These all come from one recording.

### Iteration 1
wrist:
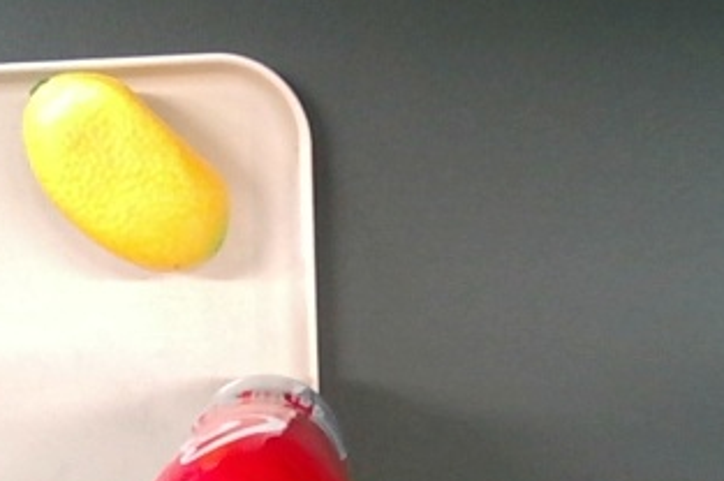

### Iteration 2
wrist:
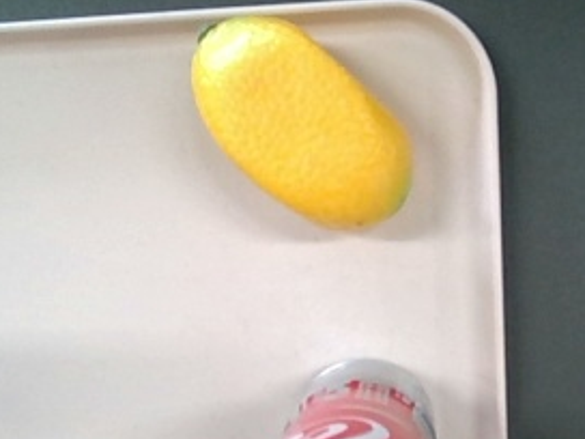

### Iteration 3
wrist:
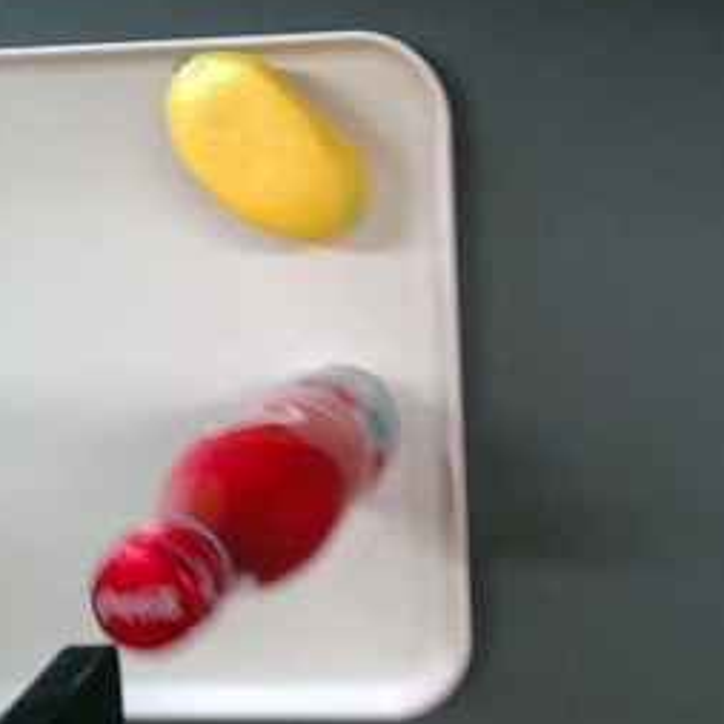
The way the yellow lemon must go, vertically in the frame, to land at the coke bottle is down.
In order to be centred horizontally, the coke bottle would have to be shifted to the right.
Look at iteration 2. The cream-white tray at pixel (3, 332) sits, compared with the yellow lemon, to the left in the photo.
